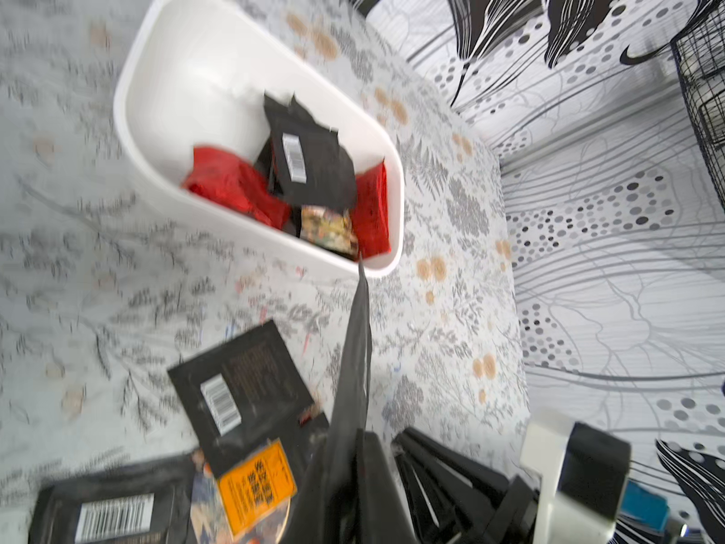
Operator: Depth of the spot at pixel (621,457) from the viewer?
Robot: About 0.159 metres.
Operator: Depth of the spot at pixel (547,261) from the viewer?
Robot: About 0.696 metres.
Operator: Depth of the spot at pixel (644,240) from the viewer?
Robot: About 0.588 metres.
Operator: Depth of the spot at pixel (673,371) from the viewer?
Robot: About 0.528 metres.
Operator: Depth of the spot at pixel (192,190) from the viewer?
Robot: About 0.215 metres.
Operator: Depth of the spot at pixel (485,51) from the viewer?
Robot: About 0.549 metres.
